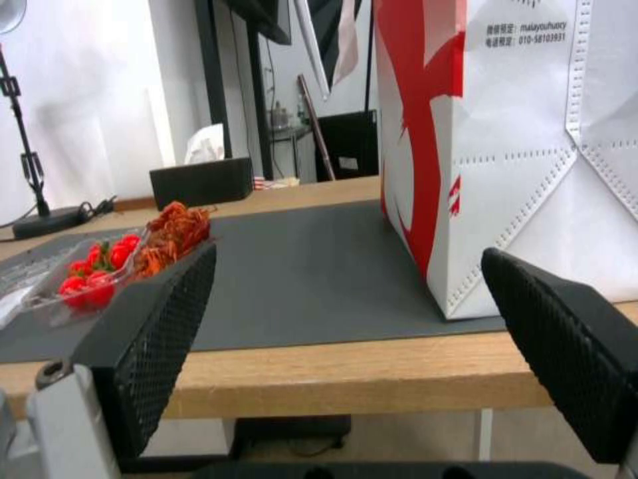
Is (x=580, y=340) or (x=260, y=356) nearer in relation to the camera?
(x=580, y=340)

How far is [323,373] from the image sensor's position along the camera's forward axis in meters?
0.230

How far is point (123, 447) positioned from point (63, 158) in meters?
1.115

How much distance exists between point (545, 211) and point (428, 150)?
9.2cm

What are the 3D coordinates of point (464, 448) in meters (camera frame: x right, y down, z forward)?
(0.504, 0.550, 1.129)

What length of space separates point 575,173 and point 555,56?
66 mm

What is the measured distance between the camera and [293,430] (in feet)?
4.020

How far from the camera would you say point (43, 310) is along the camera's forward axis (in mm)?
335

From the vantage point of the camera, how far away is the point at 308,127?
2554mm

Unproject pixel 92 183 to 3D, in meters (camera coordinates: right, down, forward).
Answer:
(-0.664, -0.122, 0.929)

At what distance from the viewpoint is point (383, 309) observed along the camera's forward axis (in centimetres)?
29.0

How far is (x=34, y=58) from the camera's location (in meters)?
0.861

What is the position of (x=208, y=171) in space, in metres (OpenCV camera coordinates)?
(-0.273, -0.124, 0.783)

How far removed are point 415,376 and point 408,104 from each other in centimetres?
17.6

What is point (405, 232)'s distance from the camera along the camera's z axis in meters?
0.347

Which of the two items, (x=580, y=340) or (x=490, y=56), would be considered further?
(x=490, y=56)

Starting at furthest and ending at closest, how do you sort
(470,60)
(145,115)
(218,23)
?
(218,23), (145,115), (470,60)

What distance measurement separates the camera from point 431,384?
211mm

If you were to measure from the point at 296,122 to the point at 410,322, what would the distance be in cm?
210.6

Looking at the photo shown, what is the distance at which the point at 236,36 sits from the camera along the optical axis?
3.923ft

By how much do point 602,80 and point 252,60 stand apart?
4.314 feet

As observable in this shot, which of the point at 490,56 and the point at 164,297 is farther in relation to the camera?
the point at 490,56

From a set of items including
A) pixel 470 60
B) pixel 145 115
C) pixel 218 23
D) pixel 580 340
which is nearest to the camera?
pixel 580 340
